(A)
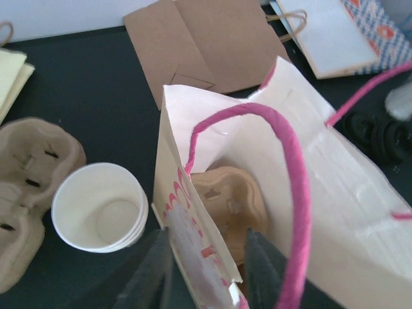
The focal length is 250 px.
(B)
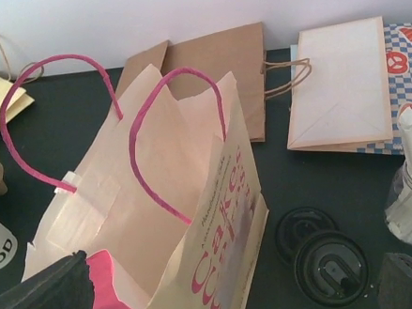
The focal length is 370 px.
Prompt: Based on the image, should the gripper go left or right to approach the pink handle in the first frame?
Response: right

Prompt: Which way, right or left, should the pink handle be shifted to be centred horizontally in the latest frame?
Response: right

